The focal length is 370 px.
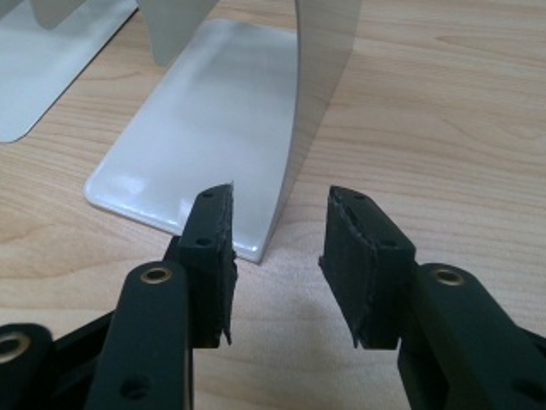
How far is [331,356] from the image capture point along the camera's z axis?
12.4cm

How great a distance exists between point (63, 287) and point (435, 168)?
0.520ft

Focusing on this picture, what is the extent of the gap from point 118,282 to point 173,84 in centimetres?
10.9

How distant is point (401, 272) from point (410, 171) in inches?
3.86

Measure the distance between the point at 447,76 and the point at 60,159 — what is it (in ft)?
0.639

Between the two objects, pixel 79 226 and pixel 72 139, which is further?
pixel 72 139

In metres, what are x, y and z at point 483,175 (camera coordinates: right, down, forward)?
(0.088, -0.013, 0.161)

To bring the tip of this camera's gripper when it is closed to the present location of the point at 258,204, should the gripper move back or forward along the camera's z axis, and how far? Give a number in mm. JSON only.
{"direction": "forward", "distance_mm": 41}

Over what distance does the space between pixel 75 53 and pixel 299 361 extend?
20.6 cm

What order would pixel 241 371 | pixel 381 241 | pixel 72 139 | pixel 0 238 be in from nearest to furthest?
1. pixel 381 241
2. pixel 241 371
3. pixel 0 238
4. pixel 72 139

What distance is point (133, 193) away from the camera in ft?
0.513

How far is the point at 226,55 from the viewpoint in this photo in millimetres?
205

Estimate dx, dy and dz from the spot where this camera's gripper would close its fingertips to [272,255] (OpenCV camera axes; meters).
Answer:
(-0.002, 0.013, 0.029)

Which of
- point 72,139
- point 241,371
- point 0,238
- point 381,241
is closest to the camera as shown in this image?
point 381,241

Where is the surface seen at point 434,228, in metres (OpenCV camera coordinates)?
(0.062, 0.009, 0.148)

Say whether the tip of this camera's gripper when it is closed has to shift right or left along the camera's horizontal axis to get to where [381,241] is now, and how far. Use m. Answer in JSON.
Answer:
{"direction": "right", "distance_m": 0.020}

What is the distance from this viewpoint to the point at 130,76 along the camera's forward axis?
19.8 centimetres

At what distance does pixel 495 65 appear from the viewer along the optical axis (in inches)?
7.71

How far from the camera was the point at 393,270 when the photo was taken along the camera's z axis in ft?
0.243

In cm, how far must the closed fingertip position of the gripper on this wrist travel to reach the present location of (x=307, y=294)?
3.5

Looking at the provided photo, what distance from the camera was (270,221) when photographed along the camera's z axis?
149 mm

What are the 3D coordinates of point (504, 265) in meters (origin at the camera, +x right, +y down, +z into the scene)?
(0.084, 0.022, 0.140)

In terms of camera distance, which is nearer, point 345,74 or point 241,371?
point 241,371

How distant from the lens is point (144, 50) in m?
0.210

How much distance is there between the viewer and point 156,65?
20.2cm

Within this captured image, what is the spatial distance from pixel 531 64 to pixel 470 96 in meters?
0.043
